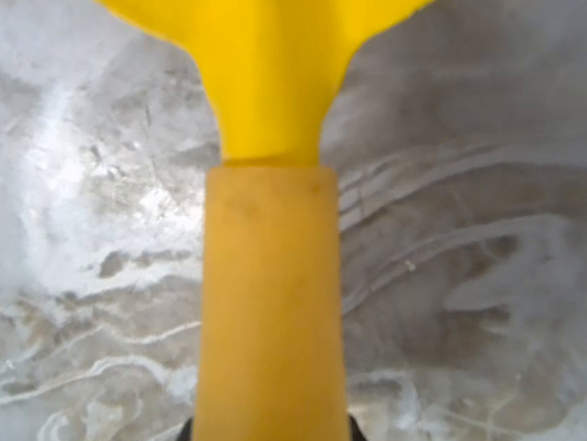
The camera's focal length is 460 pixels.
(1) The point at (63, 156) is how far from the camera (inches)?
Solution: Maybe 4.2 inches.
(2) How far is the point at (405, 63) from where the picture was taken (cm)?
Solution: Its depth is about 9.1 centimeters.
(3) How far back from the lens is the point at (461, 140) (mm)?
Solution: It's roughly 96 millimeters from the lens.
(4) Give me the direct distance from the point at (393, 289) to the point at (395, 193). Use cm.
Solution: The distance is about 2.2 centimeters.
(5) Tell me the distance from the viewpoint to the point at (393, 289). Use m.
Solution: Close to 0.110 meters.
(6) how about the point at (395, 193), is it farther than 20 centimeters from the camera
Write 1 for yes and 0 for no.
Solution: 0
